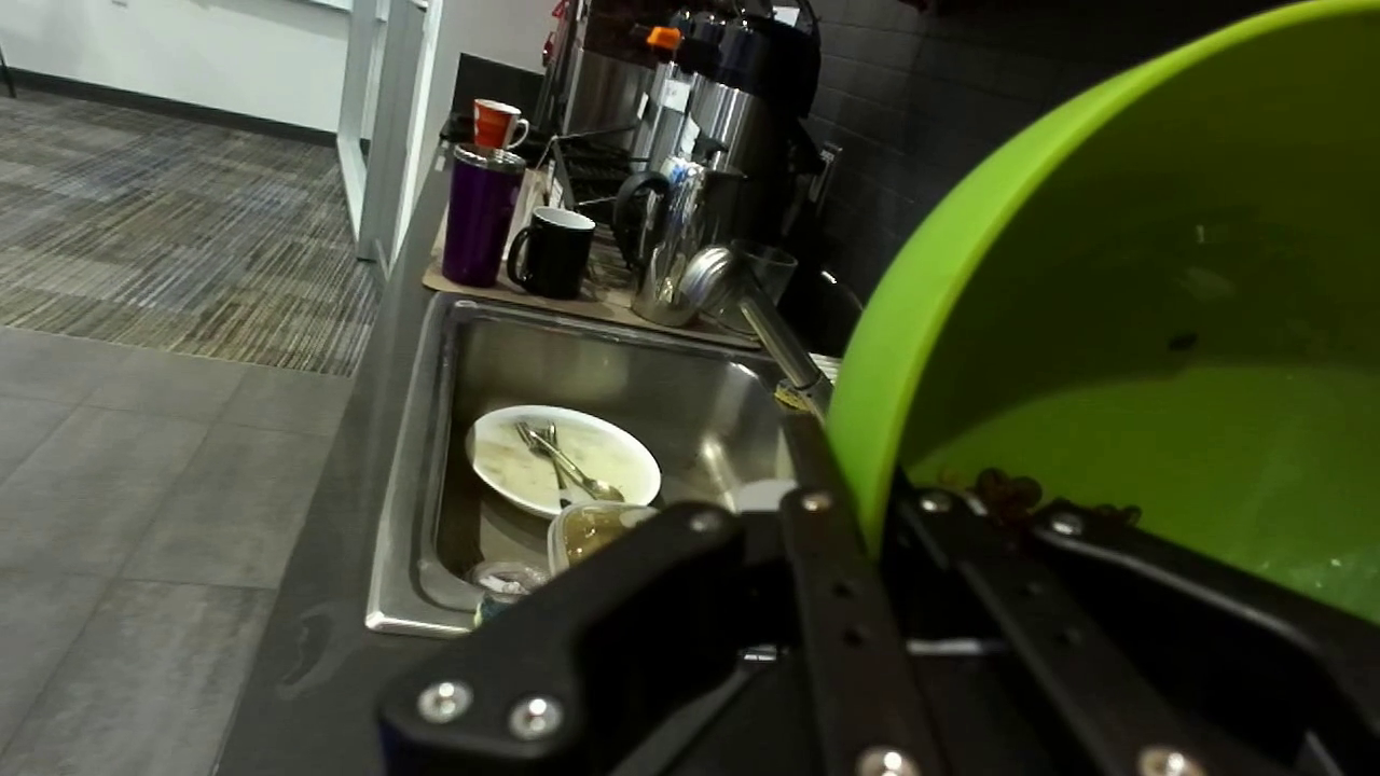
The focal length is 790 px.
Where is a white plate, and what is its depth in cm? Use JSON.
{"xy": [631, 458], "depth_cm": 91.6}
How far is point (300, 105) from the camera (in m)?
4.901
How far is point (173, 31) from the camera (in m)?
4.535
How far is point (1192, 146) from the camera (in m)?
0.176
